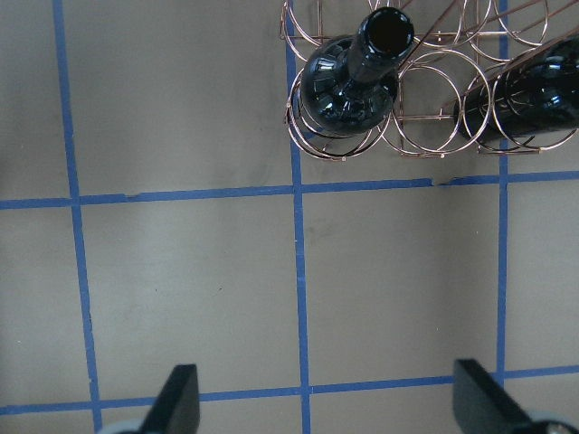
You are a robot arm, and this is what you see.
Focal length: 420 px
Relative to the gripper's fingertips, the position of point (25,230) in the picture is higher.
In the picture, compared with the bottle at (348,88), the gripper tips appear lower.
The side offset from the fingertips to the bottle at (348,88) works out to 0.025 metres right.
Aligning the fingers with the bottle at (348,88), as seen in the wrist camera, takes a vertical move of 0.132 metres up.
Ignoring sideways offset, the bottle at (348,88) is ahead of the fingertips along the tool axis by 0.128 metres.
